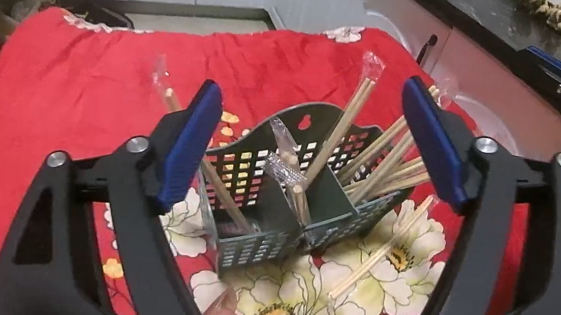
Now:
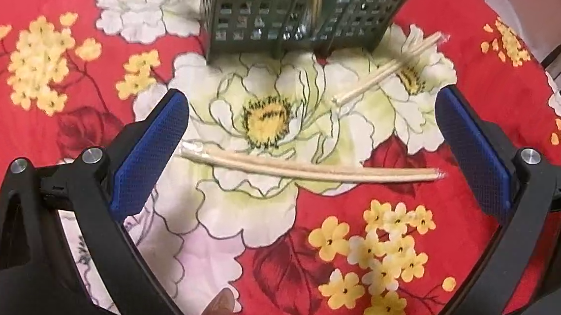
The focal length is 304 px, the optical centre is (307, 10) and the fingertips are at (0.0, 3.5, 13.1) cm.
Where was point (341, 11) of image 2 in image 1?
[332, 232]
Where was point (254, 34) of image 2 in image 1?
[256, 257]
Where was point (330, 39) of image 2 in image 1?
[324, 244]
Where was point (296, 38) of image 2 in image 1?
[293, 248]
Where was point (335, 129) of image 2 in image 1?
out of view
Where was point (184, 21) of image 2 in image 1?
[191, 242]
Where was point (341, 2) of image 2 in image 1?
[330, 230]
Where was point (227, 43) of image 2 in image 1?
[233, 266]
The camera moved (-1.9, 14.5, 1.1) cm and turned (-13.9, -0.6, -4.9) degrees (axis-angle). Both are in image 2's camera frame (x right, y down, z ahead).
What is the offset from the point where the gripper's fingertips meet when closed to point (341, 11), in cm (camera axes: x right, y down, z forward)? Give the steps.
In image 1: (332, 232)
Lens distortion: too large to triangulate
Estimated depth ≈ 25.4 cm
Right of the camera = (x - centre x) × depth / focal length = (341 - 307) × 25.4 / 304 = 2.8 cm
Down from the camera = (y - centre y) × depth / focal length = (11 - 10) × 25.4 / 304 = 0.1 cm
Offset = (right, down, depth) - fingertips = (2.8, 0.1, 25.4) - (0.0, 3.5, 13.1) = (2.8, -3.4, 12.3) cm
Between the fingers? no
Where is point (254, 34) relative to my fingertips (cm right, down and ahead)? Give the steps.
In image 1: (256, 257)
Lens distortion: too large to triangulate
Estimated depth ≈ 23.8 cm
Right of the camera = (x - centre x) × depth / focal length = (254 - 307) × 23.8 / 304 = -4.1 cm
Down from the camera = (y - centre y) × depth / focal length = (34 - 10) × 23.8 / 304 = 1.9 cm
Offset = (right, down, depth) - fingertips = (-4.1, 1.9, 23.8) - (0.0, 3.5, 13.1) = (-4.1, -1.6, 10.7) cm
Between the fingers? no
